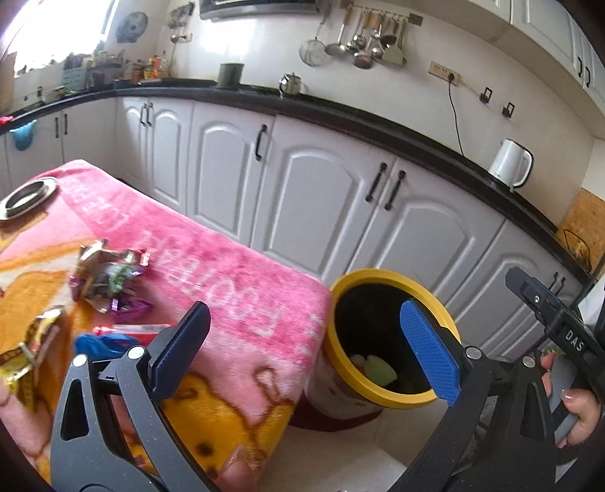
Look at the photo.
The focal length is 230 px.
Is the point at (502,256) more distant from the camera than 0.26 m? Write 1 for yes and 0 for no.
1
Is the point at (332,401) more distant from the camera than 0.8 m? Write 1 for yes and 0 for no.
0
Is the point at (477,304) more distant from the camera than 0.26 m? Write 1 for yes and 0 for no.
1
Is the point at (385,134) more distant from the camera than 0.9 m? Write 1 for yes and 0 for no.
0
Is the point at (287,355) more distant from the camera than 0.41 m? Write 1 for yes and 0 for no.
0
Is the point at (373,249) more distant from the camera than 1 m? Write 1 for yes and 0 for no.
0
